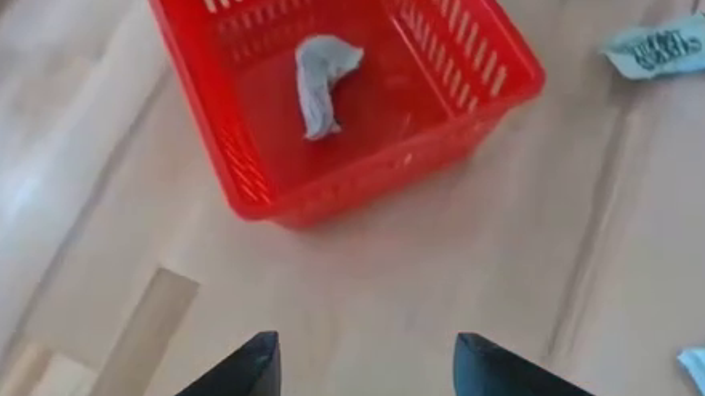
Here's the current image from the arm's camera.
Q: With pixel columns counted from the left edge, is the centre column minus the small packet seen at x=675, y=48's column negative or positive?
A: negative
Q: Which direction, right or left, do you sweep the small packet seen at x=675, y=48 to get it farther from the gripper, as the camera sees it?
A: right
